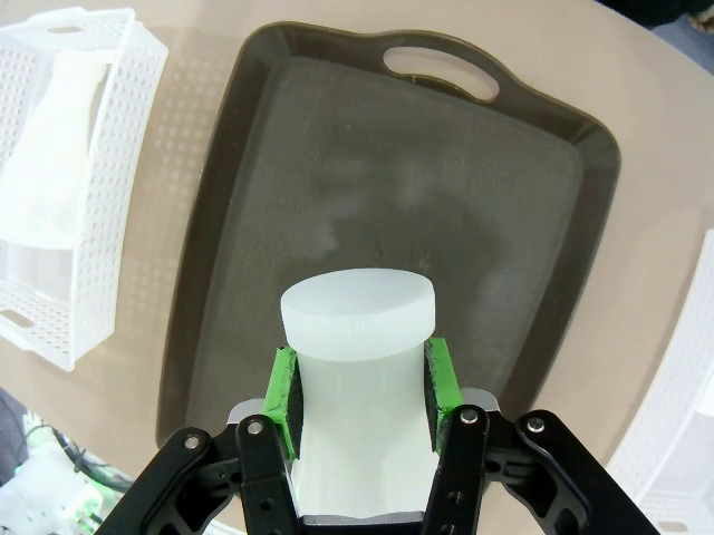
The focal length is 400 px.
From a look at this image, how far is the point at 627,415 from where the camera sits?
0.296 meters

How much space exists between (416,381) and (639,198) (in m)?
0.263

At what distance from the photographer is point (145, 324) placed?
32.7cm

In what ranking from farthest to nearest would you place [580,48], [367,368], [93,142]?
1. [580,48]
2. [93,142]
3. [367,368]

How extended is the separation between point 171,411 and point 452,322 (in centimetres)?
25.0

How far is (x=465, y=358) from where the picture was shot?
30.0 cm

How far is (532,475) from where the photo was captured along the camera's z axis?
0.091 meters

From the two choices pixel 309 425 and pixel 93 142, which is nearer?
pixel 309 425

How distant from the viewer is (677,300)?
273 millimetres

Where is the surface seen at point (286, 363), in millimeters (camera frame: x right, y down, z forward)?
(-24, 29, 134)

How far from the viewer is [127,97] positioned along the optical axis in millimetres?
247

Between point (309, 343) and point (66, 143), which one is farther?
point (66, 143)

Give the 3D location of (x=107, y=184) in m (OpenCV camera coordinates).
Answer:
(-0.192, -0.071, 0.263)

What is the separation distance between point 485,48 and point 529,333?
221 millimetres

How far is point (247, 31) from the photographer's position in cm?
27.5

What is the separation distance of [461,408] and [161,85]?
333 mm

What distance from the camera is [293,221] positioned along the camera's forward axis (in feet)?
0.962
